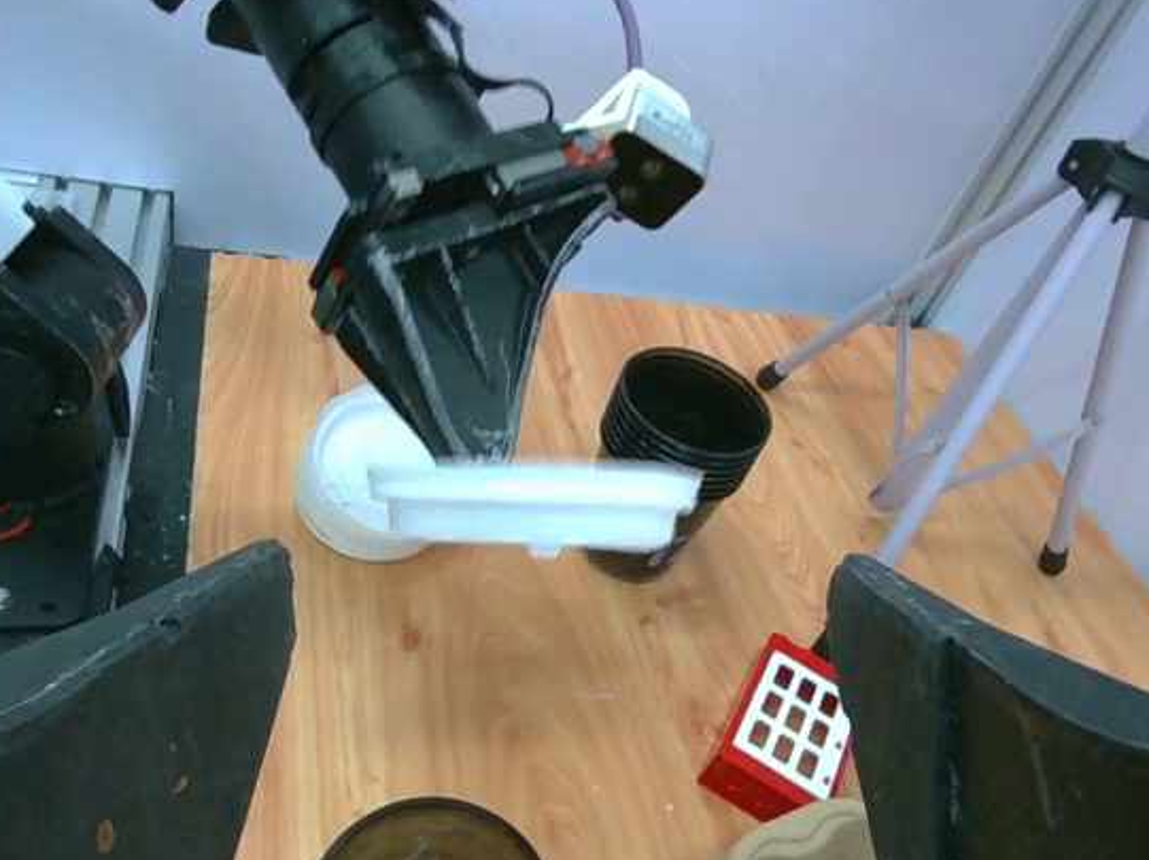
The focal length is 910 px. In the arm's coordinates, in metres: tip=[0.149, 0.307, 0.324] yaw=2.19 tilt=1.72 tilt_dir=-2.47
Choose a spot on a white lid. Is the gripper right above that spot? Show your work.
White lid: pixel (551, 506)
Where the gripper would land: below the picture
Gap right in the picture ≈ 0.011 m
Gap up in the picture ≈ 0.073 m
Picture right, in the arm's axes = (cos(yaw), sin(yaw)) = (cos(2.19), sin(2.19)) = (-0.580, 0.814)
Picture up, in the arm's axes = (-sin(yaw), cos(yaw)) = (-0.814, -0.580)
Move = gap right × picture right + gap up × picture up = 0.011 × (-0.580, 0.814) + 0.073 × (-0.814, -0.580) = (-0.066, -0.033) m
Target = tip + move = (0.149, 0.307) + (-0.066, -0.033) = (0.083, 0.274) m
Distance to move = √((-0.066)² + (-0.033)²) = 0.074 m
Lined up (within 0.02 m)? 0.074 ≥ 0.02, so no
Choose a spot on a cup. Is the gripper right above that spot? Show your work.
Cup: pixel (708, 404)
Where the gripper would land: below the picture
Gap right in the picture ≈ 0.130 m
Gap up in the picture ≈ 0.326 m
Picture right, in the arm's axes = (cos(yaw), sin(yaw)) = (cos(2.19), sin(2.19)) = (-0.580, 0.814)
Picture up, in the arm's axes = (-sin(yaw), cos(yaw)) = (-0.814, -0.580)
Move = gap right × picture right + gap up × picture up = 0.130 × (-0.580, 0.814) + 0.326 × (-0.814, -0.580) = (-0.341, -0.083) m
Target = tip + move = (0.149, 0.307) + (-0.341, -0.083) = (-0.192, 0.224) m
Distance to move = √((-0.341)² + (-0.083)²) = 0.351 m
Lined up (within 0.02 m)? 0.351 ≥ 0.02, so no
